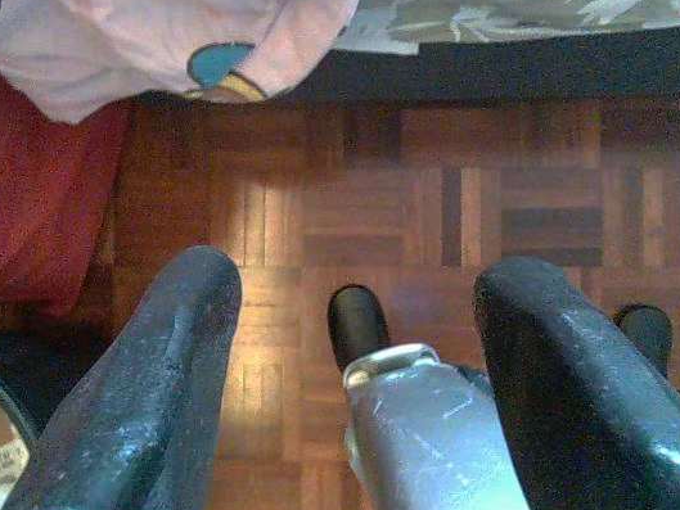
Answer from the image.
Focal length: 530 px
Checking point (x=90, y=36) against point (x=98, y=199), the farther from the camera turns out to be point (x=98, y=199).
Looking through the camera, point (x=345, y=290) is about 680 millimetres away.
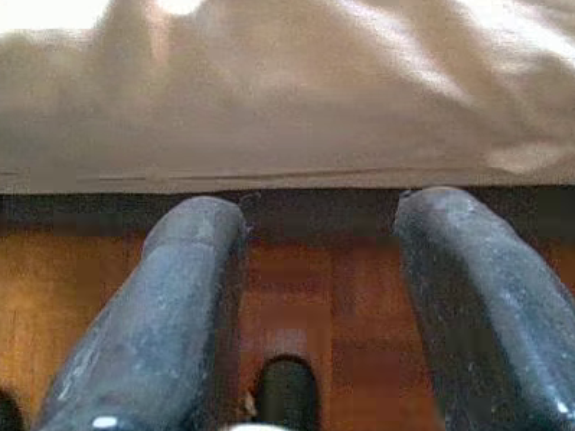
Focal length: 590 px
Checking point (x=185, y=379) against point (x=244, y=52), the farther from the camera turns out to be point (x=244, y=52).
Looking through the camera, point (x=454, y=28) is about 259 millimetres away.
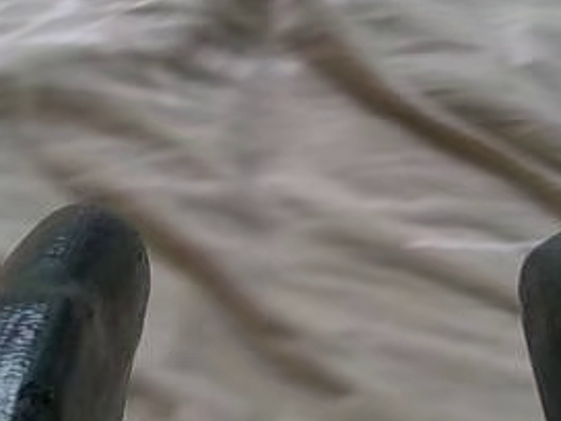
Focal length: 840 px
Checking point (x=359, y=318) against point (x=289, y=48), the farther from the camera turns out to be point (x=289, y=48).
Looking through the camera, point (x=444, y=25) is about 388 millimetres away.
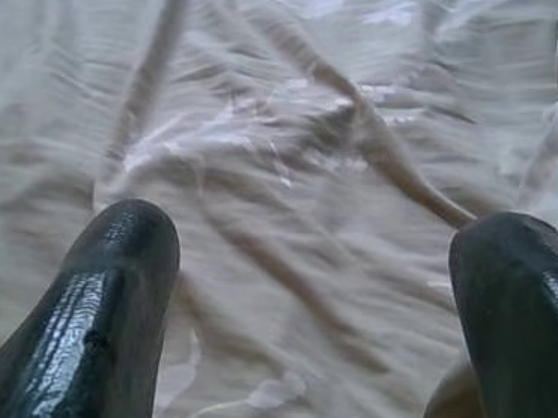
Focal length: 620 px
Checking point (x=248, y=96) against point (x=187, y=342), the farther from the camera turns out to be point (x=248, y=96).
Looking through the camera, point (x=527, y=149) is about 452 millimetres away.
